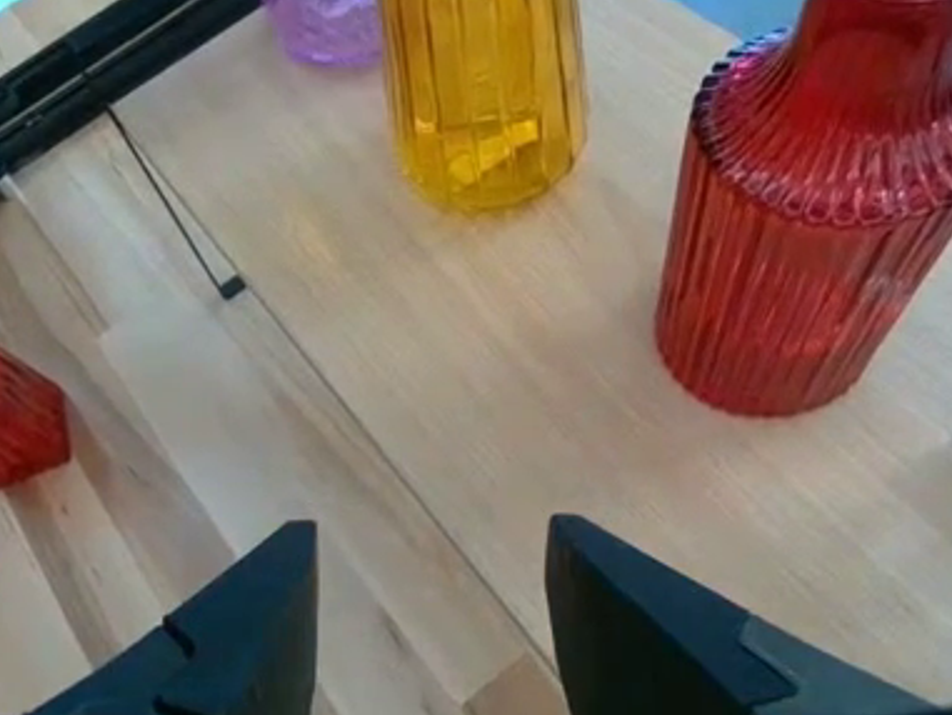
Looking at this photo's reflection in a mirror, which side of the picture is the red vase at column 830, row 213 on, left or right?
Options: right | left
left
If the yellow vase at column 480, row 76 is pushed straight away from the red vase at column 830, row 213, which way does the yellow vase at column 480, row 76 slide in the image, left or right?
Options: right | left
left
